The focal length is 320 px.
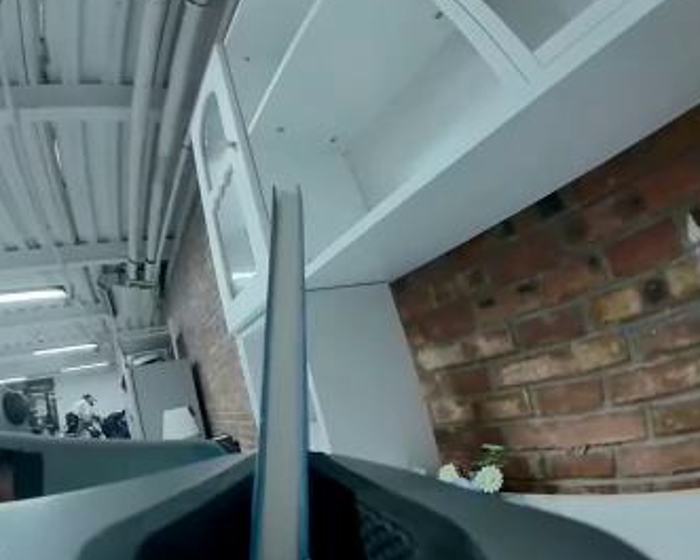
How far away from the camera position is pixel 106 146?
177.4 cm

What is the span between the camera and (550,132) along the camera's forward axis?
0.836 feet

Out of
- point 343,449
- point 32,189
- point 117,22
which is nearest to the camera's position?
point 343,449

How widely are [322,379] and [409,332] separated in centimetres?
28.9

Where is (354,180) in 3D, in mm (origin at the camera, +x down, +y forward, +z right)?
(-219, 698, 12)

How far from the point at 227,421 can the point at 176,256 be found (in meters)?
1.679

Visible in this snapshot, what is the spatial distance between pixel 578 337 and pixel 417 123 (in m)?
0.445

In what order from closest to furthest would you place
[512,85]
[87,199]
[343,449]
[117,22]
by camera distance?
[512,85] → [343,449] → [117,22] → [87,199]

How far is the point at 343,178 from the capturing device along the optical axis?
68.1 cm

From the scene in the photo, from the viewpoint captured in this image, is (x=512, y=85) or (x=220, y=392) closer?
(x=512, y=85)

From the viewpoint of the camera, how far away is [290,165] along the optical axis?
60.4 centimetres

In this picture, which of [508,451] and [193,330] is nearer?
[508,451]

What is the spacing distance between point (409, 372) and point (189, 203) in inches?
89.03

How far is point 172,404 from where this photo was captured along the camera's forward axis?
2.231 meters

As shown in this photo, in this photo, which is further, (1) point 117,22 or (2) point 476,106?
(1) point 117,22

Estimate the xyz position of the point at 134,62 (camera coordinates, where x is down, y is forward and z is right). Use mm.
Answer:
(-1241, 1341, -1133)

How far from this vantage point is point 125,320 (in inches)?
126.42

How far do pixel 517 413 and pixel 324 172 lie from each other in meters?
0.589

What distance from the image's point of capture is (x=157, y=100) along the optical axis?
62.04 inches

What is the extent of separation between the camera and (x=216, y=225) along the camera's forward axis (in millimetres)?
718

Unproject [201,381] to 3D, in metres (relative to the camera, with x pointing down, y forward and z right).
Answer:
(0.850, 2.401, -1.221)

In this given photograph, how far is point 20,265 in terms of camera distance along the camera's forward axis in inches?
84.16

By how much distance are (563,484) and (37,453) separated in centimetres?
66.7
